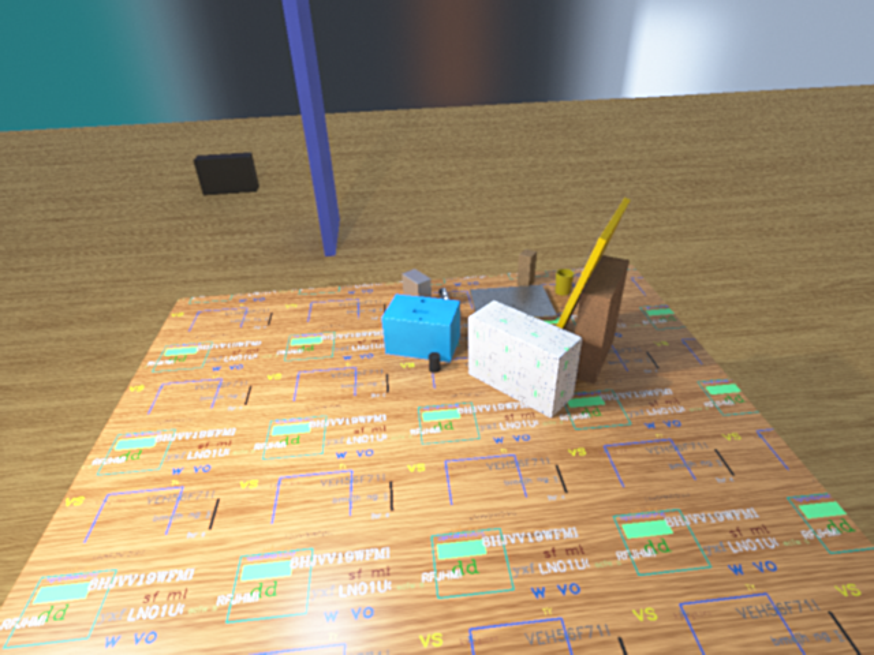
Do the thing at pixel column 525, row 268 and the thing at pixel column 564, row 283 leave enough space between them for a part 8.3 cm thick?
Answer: no
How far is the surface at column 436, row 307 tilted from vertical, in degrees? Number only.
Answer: 90
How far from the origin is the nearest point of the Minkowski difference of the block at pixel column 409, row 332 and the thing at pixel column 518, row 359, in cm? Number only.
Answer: 4.0
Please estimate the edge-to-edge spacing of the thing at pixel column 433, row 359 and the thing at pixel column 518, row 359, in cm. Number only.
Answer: 4.4
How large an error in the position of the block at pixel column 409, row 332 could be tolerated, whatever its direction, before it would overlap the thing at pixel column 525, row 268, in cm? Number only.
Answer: 20.0
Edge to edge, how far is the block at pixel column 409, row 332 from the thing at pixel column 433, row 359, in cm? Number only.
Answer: 1.3
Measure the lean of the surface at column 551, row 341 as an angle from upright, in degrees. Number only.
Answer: 90
